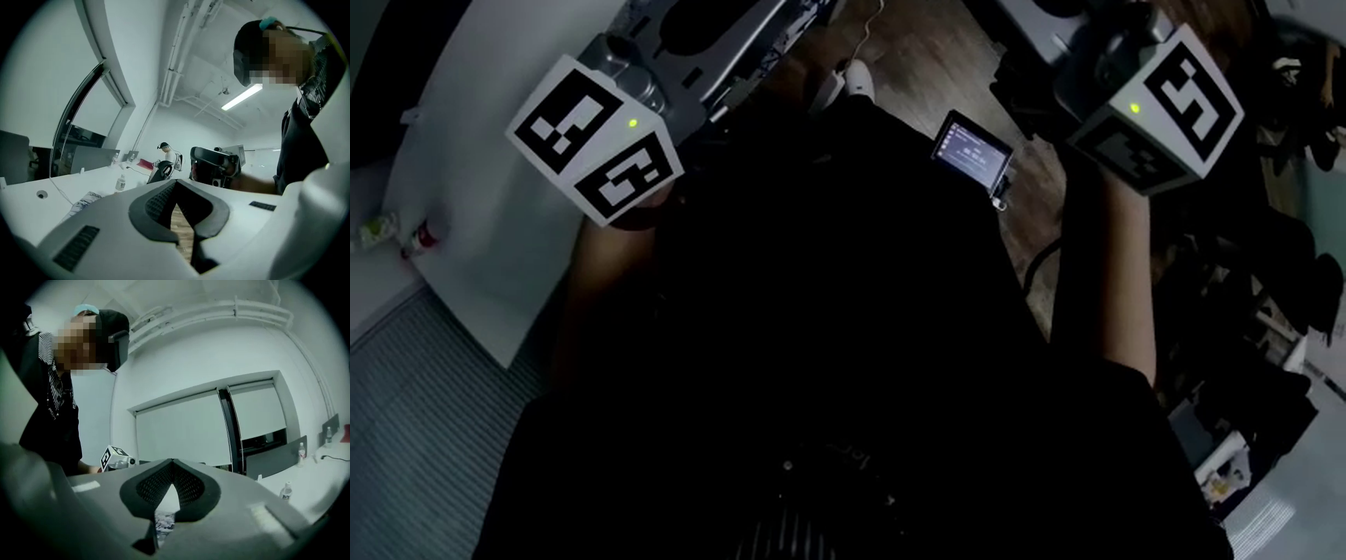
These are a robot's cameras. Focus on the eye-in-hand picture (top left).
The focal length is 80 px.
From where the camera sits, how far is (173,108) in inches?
116.69

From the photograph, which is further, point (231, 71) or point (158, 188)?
point (231, 71)

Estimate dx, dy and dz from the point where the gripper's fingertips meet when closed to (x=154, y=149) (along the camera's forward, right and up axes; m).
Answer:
(2.511, -0.667, -0.252)

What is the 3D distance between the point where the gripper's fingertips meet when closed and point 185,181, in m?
0.014

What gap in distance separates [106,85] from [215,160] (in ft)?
3.020

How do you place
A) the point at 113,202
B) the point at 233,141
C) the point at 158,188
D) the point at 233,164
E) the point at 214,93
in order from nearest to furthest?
the point at 113,202 → the point at 158,188 → the point at 233,164 → the point at 214,93 → the point at 233,141

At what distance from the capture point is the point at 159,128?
2761 millimetres

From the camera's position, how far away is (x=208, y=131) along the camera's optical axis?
116.72 inches

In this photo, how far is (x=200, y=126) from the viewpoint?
9.723 ft

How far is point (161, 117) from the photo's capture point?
2.847 metres

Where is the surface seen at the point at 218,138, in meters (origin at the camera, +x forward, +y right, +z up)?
(2.959, 1.703, 0.081)

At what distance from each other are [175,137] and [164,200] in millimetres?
2706

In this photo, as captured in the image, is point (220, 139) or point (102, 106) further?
point (220, 139)

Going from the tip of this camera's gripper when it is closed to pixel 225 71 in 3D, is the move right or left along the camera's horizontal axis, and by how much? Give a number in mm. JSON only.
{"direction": "right", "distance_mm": 1323}

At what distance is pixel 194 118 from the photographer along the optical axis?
9.832 ft

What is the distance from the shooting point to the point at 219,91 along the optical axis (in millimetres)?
2241

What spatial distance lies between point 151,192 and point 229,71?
109.80 inches

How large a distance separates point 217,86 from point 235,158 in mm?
2844

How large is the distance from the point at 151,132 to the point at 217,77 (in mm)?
2669

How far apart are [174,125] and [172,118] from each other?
28.5 cm

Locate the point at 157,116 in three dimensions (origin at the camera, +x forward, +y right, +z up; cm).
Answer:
(283.9, -60.7, 85.5)

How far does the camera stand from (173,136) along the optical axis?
2777 mm

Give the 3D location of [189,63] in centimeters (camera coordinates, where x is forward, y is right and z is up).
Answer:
(166.8, 36.5, 198.4)

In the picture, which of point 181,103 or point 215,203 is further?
point 181,103

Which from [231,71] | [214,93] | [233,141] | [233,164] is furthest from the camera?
[233,141]

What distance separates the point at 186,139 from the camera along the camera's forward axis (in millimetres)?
2816

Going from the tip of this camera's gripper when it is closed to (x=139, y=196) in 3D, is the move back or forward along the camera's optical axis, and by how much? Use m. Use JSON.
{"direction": "back", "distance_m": 0.048}
